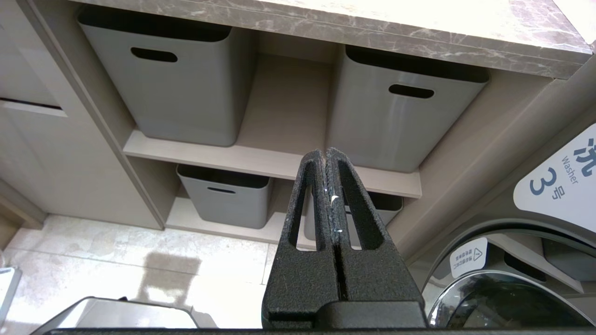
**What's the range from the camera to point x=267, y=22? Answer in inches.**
14.0 inches

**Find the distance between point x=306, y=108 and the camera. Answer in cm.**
85.5 centimetres

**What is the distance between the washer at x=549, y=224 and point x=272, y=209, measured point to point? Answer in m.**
0.851 metres

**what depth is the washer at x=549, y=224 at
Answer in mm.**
362 millimetres

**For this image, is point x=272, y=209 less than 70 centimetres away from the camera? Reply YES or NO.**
NO

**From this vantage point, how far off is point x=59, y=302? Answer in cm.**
89.7 centimetres

